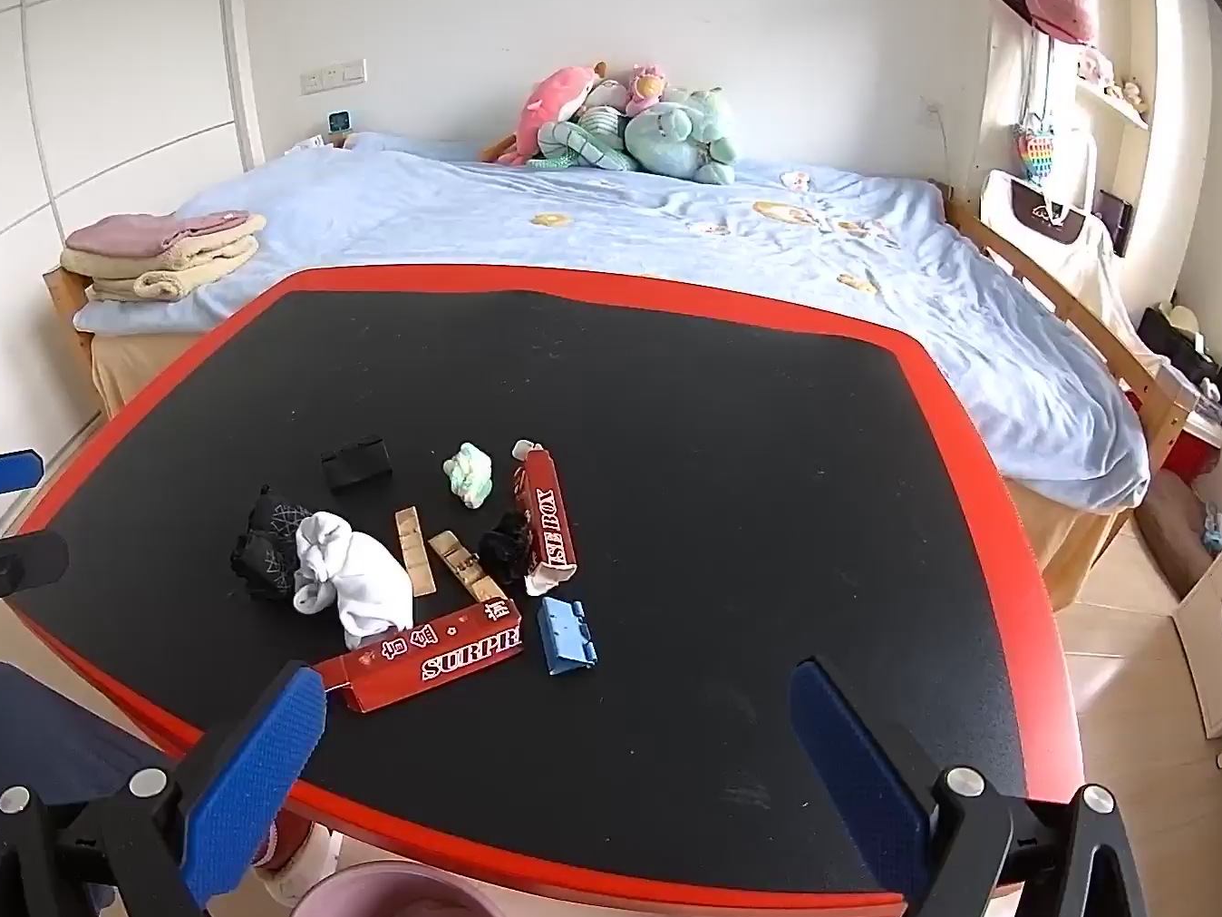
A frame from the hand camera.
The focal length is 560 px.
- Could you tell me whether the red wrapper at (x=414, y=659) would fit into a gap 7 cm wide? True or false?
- true
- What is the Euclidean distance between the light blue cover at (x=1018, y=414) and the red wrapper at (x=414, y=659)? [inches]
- 27.5 in
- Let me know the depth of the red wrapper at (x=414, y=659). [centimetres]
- 22.2 cm
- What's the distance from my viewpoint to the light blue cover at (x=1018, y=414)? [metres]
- 0.491 m
